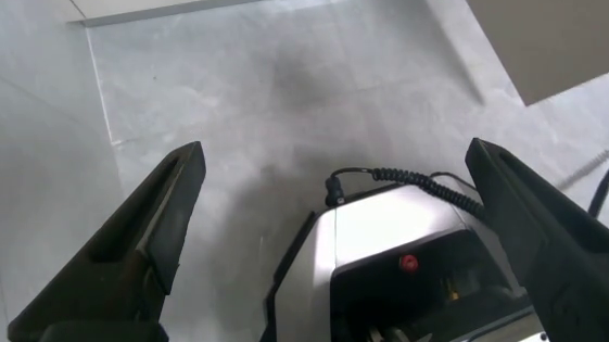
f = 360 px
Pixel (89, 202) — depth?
Around 23.2 inches
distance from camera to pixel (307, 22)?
Around 33.1 inches
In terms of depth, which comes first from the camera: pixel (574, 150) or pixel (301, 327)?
Pixel (301, 327)
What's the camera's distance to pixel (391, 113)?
Around 33.4 inches
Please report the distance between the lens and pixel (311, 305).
Around 20.9 inches
